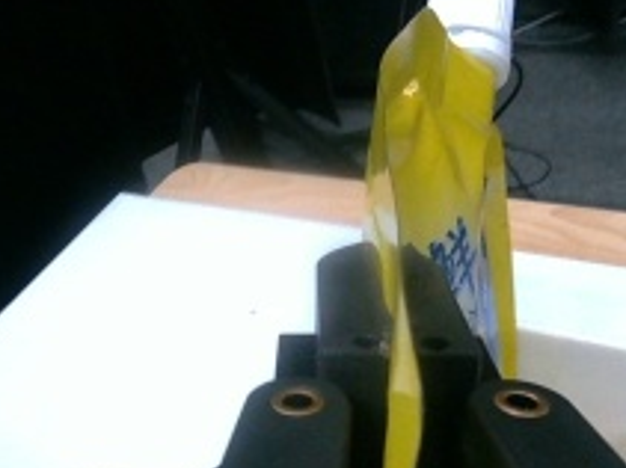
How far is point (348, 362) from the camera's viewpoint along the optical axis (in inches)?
3.18

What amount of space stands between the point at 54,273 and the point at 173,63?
0.98 meters

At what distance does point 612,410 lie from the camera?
20.4cm

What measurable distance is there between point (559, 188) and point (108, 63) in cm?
96.7

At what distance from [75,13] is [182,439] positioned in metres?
1.02

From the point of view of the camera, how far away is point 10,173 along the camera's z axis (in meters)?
1.07

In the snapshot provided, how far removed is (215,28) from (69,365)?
3.489 feet

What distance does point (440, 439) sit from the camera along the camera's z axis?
0.08 meters

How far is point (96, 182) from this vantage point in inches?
48.49

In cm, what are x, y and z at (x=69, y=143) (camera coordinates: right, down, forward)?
(-43.9, -16.3, 116.8)

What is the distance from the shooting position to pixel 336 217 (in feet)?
1.47

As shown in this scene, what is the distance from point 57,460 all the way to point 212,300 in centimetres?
12.6

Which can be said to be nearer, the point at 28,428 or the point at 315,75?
the point at 28,428

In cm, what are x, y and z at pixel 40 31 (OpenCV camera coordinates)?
(-45.6, -33.8, 108.8)

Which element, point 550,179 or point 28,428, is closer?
point 28,428

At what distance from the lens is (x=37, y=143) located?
1107 mm

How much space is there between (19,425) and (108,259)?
0.14m

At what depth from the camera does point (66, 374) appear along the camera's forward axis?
378 millimetres

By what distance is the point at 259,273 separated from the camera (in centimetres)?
40.7

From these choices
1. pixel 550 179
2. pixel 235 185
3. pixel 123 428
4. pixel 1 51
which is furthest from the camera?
pixel 550 179

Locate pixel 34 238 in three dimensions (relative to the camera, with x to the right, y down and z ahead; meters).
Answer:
(-0.489, 0.008, 1.124)

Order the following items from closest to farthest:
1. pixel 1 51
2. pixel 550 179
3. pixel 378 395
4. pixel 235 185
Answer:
pixel 378 395
pixel 235 185
pixel 1 51
pixel 550 179

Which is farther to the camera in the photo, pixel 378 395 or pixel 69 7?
pixel 69 7
